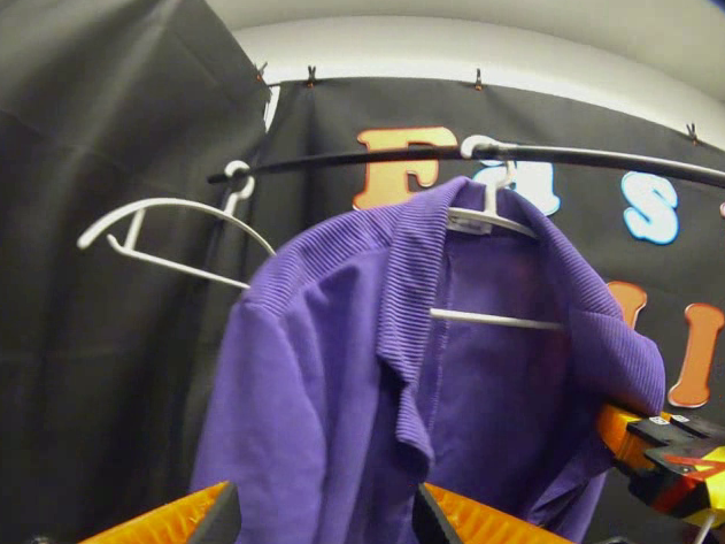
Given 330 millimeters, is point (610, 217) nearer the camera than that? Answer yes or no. No.
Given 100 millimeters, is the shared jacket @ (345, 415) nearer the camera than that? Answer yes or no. No.
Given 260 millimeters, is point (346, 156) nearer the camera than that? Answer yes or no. No.
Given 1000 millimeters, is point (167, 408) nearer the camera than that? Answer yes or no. Yes.
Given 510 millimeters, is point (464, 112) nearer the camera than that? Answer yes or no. No.
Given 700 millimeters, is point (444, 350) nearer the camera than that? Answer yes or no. Yes.
